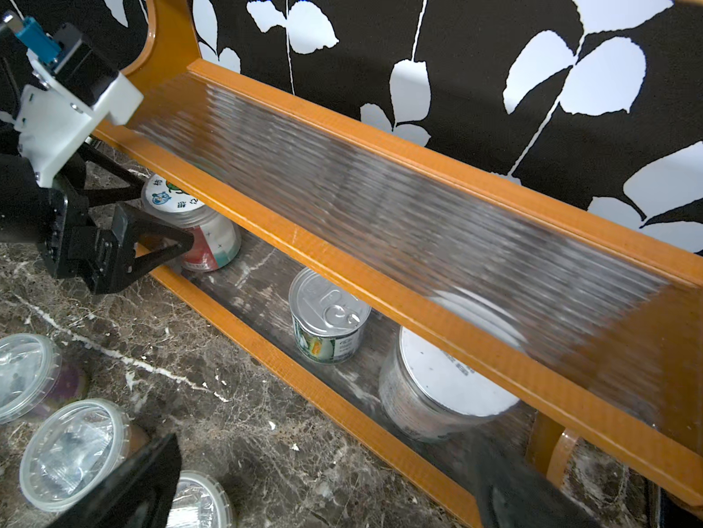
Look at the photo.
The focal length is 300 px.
(1) How far do the fingertips need to slide left or right to match up with the tomato-labelled jar @ (211, 247)? Reply in plain English.
Solution: Compared with the fingertips, the tomato-labelled jar @ (211, 247) sits off to the side by 123 millimeters left.
(2) fingertips—the white-lidded jar @ (447, 387) distance? Reply in plain English.
Solution: From the fingertips, the distance to the white-lidded jar @ (447, 387) comes to 125 millimeters.
(3) Find the distance between the tomato-labelled jar @ (211, 247) and the camera. Reply in plain English.
Solution: The range from the camera to the tomato-labelled jar @ (211, 247) is 332 millimeters.
